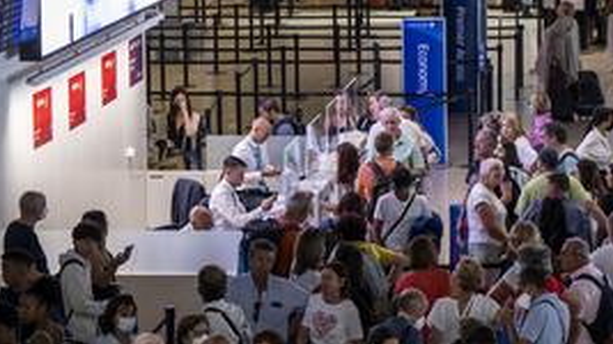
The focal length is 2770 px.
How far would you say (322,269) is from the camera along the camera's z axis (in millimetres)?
14364

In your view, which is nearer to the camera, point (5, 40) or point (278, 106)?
point (5, 40)

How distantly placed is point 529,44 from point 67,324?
1879 centimetres

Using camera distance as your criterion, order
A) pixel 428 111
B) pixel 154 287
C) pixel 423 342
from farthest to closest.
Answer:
1. pixel 428 111
2. pixel 154 287
3. pixel 423 342

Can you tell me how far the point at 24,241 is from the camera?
15.9 meters

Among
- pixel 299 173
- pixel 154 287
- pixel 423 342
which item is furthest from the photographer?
pixel 299 173

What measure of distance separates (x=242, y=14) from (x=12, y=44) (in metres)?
17.1

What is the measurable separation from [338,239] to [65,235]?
2052mm

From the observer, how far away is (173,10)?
33.3m

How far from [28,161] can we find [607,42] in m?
19.0

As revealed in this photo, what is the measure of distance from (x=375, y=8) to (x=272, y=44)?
16.0 feet

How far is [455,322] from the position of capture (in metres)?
14.3

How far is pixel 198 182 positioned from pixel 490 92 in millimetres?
8677

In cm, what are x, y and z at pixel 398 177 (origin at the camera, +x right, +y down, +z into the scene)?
(58, 4, 1744)

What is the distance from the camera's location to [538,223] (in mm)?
17154

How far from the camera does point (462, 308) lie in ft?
47.1

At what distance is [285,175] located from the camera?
19544 millimetres

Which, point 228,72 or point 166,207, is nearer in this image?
point 166,207

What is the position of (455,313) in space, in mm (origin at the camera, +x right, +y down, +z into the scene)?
(771, 731, 14295)

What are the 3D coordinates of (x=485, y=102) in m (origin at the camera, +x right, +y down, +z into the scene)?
(1.84, -0.72, 28.32)

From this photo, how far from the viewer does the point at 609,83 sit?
32.0m

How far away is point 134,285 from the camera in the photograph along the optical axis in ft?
54.1

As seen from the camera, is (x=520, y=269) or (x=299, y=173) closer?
(x=520, y=269)
